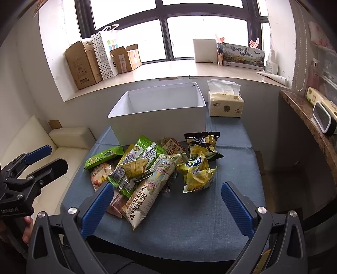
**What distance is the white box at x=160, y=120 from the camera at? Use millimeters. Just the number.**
354

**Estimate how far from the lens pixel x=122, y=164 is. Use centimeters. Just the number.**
30.3

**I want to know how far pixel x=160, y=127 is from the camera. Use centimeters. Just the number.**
37.3

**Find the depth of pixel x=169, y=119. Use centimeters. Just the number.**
35.1

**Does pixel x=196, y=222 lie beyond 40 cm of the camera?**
nope

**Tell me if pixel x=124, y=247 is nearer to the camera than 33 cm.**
yep

